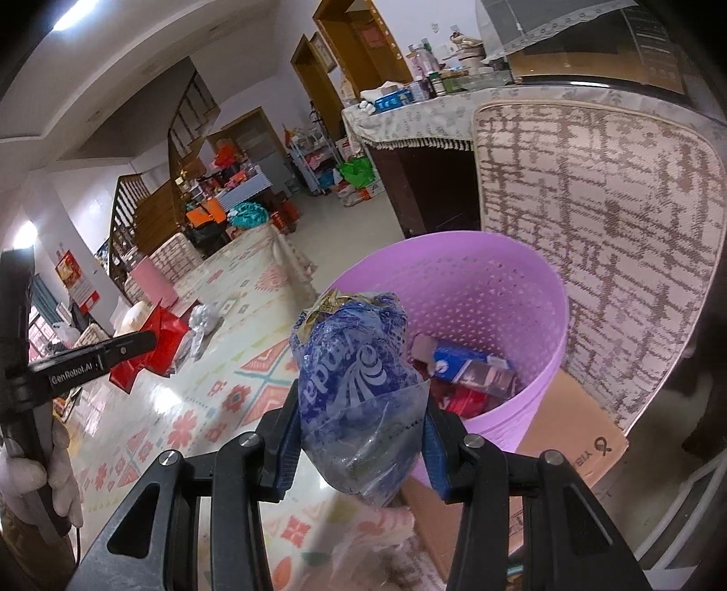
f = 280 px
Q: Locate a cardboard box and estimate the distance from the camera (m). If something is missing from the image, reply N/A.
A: (567, 431), 0.279m
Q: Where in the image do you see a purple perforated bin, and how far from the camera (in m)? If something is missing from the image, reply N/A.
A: (491, 290), 0.272m
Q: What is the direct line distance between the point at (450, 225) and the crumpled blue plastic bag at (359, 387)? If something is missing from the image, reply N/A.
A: 1.677m
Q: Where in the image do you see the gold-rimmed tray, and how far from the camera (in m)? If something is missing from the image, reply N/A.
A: N/A
